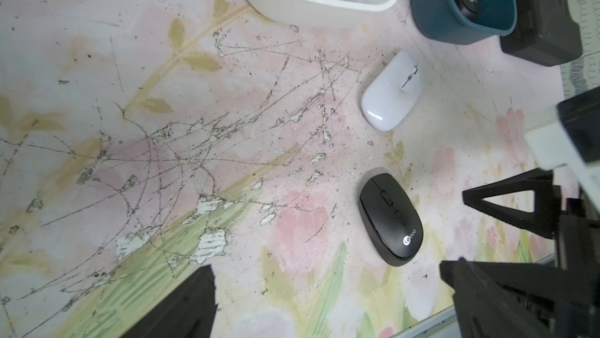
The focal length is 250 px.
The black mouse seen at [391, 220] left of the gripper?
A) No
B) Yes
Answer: A)
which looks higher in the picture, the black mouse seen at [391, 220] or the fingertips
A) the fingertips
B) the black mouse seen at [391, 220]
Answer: B)
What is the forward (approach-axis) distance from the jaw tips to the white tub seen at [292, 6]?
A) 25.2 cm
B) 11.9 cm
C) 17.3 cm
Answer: C)
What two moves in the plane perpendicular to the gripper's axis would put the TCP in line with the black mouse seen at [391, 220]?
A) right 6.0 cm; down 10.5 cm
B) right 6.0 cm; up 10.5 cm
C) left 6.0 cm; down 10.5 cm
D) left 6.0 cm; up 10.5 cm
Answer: A)
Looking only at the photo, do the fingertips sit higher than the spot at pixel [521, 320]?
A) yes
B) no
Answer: A)
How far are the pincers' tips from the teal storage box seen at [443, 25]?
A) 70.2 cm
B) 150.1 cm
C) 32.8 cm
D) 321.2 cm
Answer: C)
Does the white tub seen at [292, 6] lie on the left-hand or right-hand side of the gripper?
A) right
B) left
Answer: B)
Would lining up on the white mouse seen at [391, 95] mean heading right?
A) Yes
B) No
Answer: A)
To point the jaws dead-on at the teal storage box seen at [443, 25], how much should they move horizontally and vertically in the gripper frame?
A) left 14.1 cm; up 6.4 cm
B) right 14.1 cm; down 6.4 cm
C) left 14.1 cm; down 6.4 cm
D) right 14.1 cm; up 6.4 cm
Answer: D)
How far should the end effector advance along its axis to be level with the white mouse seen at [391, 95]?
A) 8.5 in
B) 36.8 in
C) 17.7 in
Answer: A)
